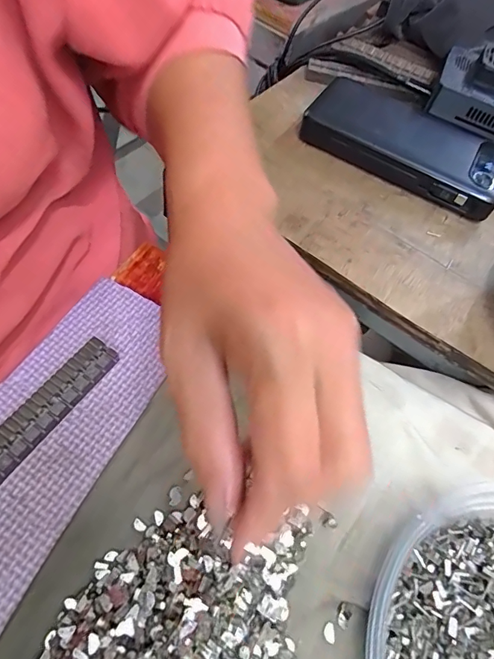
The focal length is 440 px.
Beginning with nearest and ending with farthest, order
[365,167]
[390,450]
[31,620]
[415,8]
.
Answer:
[31,620]
[390,450]
[365,167]
[415,8]

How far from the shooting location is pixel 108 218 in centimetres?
31.7

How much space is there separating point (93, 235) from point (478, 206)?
26.8 centimetres

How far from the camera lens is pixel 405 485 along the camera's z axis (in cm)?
24.5

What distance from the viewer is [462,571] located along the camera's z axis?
0.628ft

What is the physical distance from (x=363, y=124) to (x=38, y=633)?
336mm

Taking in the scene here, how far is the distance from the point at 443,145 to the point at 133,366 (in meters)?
0.26

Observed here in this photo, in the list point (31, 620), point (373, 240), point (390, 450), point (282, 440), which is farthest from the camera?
point (373, 240)

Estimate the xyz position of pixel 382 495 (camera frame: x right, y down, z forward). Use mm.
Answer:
(72, 86, 238)

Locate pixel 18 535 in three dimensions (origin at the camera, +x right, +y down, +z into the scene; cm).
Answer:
(-10.3, 9.2, 22.0)

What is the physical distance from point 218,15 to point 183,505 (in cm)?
24.8

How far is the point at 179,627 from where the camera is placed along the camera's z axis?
0.19 metres

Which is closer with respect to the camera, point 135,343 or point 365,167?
point 135,343

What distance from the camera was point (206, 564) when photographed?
20.6cm

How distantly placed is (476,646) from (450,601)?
1.5cm

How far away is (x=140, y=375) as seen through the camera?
10.22 inches

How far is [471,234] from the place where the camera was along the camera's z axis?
0.977 ft

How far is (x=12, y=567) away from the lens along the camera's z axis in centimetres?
21.4

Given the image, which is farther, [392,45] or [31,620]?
[392,45]

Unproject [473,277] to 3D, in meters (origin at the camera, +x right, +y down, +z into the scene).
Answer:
(0.149, -0.034, 0.277)

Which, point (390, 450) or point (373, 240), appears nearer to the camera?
point (390, 450)

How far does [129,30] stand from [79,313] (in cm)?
15.8

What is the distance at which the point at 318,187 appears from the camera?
30.6cm
